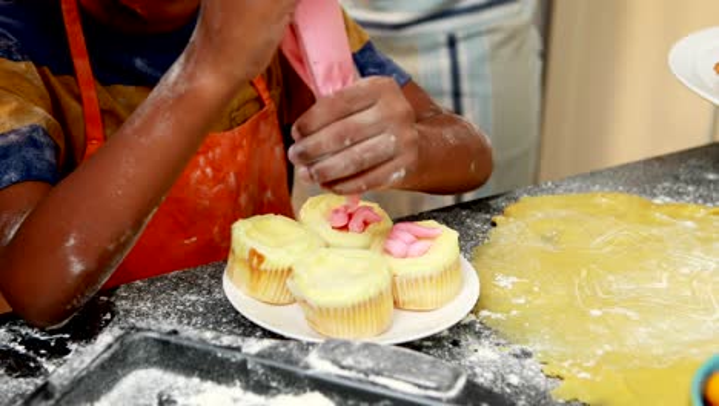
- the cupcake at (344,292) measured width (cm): 7.8
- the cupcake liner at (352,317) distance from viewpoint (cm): 105.0
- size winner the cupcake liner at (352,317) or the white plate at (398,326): white plate
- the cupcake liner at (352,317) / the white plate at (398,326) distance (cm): 4.5
